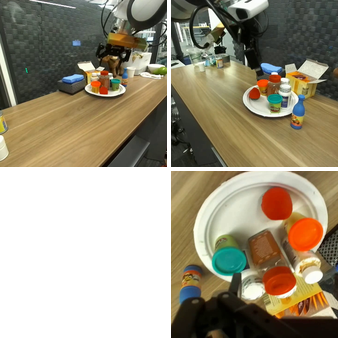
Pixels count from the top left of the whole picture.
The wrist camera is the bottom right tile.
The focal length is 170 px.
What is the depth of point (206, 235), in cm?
26.1
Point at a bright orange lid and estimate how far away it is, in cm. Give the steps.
Position in the image: (305, 234)
Opposite edges: (291, 244), (320, 223)
Size in pixels = sqrt((320 - 291)^2 + (244 - 223)^2) = 36 px
Actual size: about 4.9 cm
Distance from the camera = focal length * actual size / size in pixels = 170 * 4.9 / 36 = 23.1 cm
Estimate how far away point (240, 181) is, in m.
0.218
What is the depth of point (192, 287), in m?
0.268
